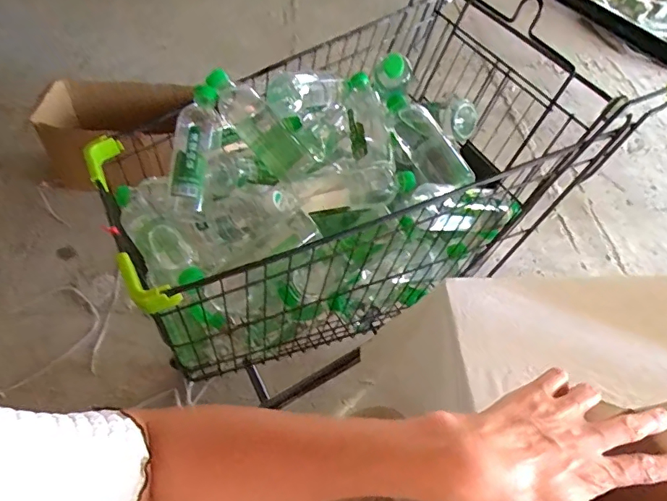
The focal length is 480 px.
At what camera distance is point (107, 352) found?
4.278 ft

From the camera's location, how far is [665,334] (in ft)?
1.872

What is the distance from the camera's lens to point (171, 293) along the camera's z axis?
1.799 feet

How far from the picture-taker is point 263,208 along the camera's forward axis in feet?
2.296

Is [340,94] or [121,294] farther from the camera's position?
[121,294]

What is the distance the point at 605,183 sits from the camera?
190.7 centimetres

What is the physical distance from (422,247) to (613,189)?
60.48 inches

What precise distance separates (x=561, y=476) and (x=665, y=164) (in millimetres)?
2143

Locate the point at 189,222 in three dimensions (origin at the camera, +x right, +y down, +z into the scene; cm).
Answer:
(-21.3, -4.1, 71.7)

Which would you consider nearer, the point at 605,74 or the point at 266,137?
the point at 266,137

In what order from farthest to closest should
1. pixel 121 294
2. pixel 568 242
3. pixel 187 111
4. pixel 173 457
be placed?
pixel 568 242 > pixel 121 294 > pixel 187 111 > pixel 173 457

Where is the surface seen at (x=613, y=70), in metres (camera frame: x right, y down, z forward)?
(1.362, -0.876, 2.358)

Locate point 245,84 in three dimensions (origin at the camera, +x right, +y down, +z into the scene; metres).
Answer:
(-0.136, -0.257, 0.749)

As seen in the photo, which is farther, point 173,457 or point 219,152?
point 219,152

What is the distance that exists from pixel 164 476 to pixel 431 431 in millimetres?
187

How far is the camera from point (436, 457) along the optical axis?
29.8 cm

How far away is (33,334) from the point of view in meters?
1.446

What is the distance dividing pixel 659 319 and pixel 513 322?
190mm

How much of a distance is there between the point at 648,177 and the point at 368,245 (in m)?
1.889

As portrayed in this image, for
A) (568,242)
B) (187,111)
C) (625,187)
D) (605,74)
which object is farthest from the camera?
(605,74)

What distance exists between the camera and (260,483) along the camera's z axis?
33.0cm

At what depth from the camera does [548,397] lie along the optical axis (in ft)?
1.131

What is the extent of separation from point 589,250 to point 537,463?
5.051ft
